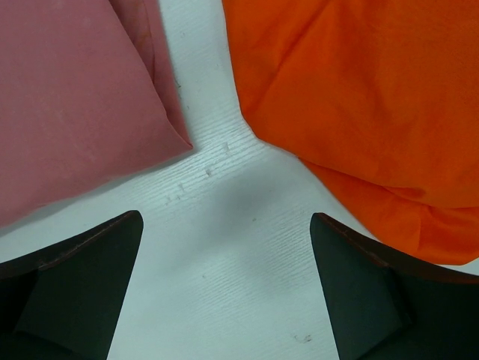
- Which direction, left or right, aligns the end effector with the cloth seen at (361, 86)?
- Relative to my fingers, the cloth seen at (361, 86) is on my right.
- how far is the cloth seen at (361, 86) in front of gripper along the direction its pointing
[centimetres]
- The along-axis distance from the fingertips to the cloth seen at (361, 86) works out to 11.4 cm.
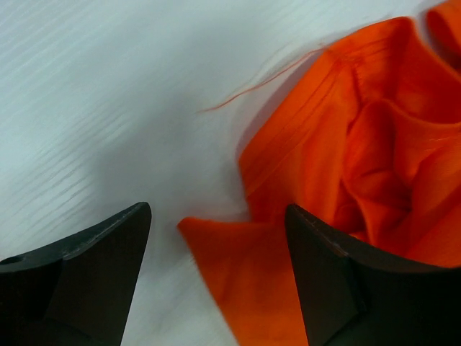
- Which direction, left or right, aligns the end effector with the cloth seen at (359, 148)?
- Relative to my fingers, the cloth seen at (359, 148) is on my right.
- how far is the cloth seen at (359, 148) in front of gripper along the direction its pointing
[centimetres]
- The along-axis distance from the fingertips to the cloth seen at (359, 148) works out to 3.5 cm.
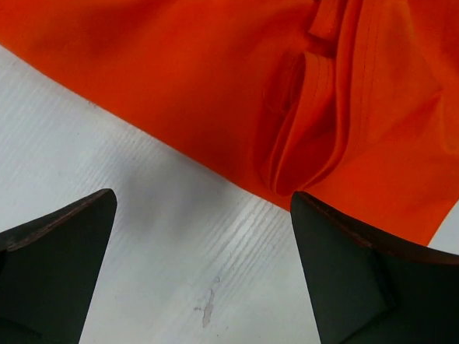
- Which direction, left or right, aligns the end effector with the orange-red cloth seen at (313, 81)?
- Relative to my fingers, the orange-red cloth seen at (313, 81) is on my right.
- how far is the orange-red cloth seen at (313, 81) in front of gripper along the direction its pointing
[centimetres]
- The along-axis distance from the fingertips to the orange-red cloth seen at (313, 81) works out to 7.3 cm.
